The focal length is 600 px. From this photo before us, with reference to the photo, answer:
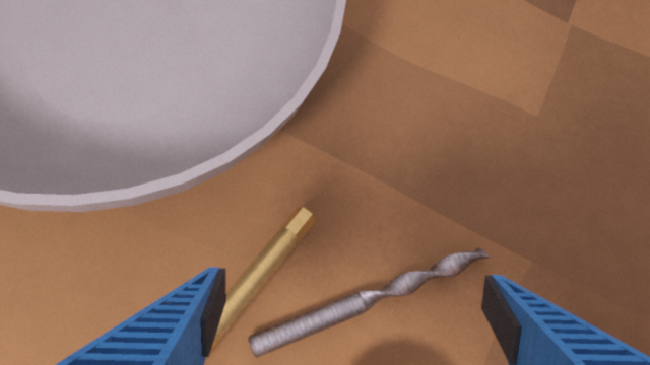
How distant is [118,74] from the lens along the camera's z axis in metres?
0.225

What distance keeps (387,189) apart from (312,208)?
3.0 centimetres

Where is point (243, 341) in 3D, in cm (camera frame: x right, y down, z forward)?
(-2.7, 5.2, 19.7)

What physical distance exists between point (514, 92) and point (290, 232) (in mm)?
116

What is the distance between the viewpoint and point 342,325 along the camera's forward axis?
20.3cm

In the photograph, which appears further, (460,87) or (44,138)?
(460,87)

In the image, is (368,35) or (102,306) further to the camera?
(368,35)

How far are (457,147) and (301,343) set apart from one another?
3.83 inches

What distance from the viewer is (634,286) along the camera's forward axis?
0.733 ft

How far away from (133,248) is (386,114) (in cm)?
10.7

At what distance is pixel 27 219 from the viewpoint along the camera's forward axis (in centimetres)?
20.3

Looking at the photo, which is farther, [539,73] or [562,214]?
[539,73]

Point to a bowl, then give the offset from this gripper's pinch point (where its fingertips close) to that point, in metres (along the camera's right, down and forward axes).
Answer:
(147, 92), offset (-0.073, -0.059, 0.074)

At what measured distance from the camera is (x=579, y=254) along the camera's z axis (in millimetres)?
225

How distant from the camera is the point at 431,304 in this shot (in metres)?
0.210

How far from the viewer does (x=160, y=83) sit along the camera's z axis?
226 millimetres

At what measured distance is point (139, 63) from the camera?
0.228m

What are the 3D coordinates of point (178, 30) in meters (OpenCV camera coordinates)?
(-0.057, -0.059, 0.236)
